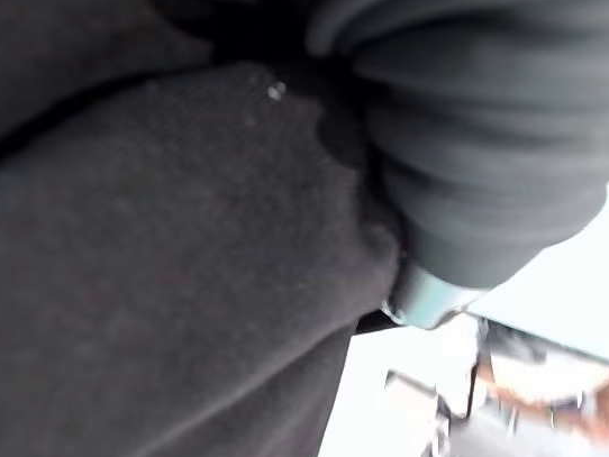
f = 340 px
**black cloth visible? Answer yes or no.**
Yes

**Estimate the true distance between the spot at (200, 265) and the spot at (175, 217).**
~0.010 meters

